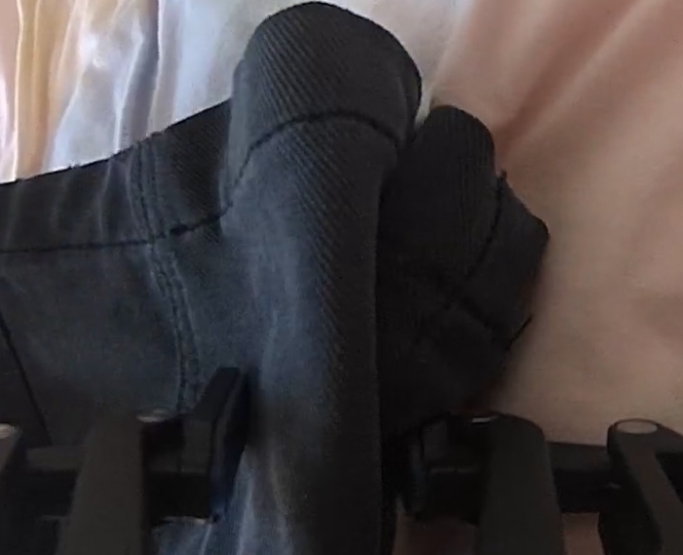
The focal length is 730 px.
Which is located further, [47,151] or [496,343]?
[47,151]

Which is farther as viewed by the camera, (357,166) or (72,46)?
(72,46)

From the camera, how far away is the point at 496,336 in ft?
0.37

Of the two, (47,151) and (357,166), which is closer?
(357,166)

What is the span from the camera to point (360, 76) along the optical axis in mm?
105

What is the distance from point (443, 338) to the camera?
0.356 ft

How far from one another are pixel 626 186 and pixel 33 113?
0.31m

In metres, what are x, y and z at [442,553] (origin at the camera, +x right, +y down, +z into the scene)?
(0.019, 0.051, 0.126)

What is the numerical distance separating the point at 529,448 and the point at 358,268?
3.4 centimetres

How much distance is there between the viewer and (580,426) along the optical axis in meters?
0.12

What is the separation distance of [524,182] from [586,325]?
30 millimetres

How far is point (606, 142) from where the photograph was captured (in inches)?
4.84

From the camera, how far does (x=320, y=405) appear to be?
99 mm

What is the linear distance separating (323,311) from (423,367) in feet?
0.06

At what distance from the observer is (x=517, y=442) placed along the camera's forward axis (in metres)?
0.09

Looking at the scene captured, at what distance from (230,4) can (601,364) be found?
0.574ft

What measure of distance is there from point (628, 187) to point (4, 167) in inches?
13.22

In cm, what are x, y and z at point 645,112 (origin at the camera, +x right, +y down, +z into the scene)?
(5.4, -2.8, 11.7)

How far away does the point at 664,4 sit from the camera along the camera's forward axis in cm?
11.4

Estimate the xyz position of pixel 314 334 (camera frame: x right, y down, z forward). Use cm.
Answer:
(-0.4, 0.8, 10.0)

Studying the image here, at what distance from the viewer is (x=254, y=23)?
21.9cm
